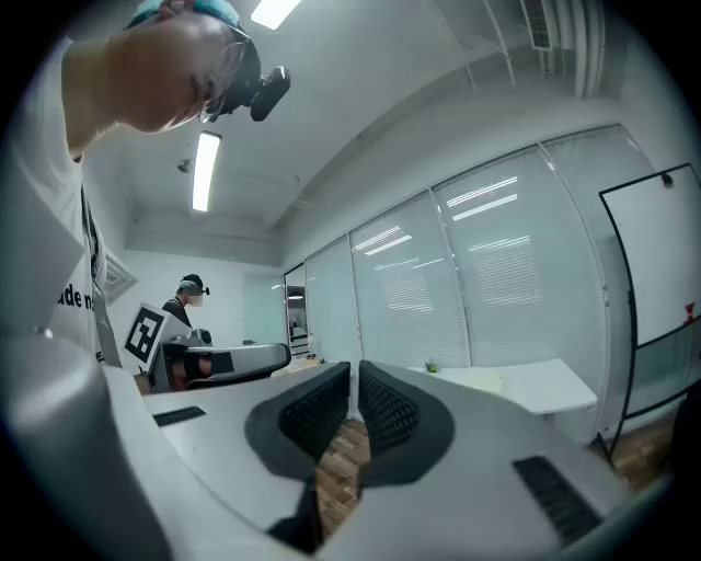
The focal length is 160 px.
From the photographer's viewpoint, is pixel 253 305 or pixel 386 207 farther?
pixel 253 305

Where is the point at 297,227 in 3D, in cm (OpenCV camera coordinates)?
(-114.1, -108.4, 333.2)

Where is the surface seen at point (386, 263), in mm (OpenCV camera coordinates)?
(376, -161, 1757)

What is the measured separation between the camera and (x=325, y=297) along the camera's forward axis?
7.932ft

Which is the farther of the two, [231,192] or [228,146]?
[231,192]

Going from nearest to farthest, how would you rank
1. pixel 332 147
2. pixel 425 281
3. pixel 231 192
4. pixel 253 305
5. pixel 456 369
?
1. pixel 456 369
2. pixel 425 281
3. pixel 332 147
4. pixel 231 192
5. pixel 253 305

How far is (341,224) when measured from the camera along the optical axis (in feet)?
7.622

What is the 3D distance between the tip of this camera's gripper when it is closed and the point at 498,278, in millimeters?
1447

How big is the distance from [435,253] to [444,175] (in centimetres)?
78.1

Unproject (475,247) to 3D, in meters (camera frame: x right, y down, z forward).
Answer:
(1.017, -0.256, 1.152)

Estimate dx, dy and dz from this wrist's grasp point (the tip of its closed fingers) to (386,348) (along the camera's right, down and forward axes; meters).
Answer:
(0.371, 0.685, 1.525)

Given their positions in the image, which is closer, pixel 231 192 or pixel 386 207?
pixel 386 207

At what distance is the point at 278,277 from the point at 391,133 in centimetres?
340.7

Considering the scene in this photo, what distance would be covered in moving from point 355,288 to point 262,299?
2223mm

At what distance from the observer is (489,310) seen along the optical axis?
1039 mm

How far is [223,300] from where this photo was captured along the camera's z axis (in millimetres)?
2652

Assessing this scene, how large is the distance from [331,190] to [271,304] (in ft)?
8.309

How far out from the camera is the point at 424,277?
1445mm

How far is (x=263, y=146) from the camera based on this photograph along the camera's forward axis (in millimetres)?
1730

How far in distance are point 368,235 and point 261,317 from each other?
2.639m

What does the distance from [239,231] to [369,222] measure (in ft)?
9.725

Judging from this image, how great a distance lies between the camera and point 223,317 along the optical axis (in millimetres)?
2572

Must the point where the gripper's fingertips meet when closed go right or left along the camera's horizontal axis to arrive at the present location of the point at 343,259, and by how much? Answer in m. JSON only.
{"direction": "left", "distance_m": 0.100}

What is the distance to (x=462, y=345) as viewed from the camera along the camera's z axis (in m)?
1.135

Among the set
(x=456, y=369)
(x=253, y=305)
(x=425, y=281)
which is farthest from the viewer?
(x=253, y=305)

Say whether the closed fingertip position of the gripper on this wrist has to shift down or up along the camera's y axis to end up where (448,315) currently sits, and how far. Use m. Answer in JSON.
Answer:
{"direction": "down", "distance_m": 0.255}

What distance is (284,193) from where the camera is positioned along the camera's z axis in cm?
248.4
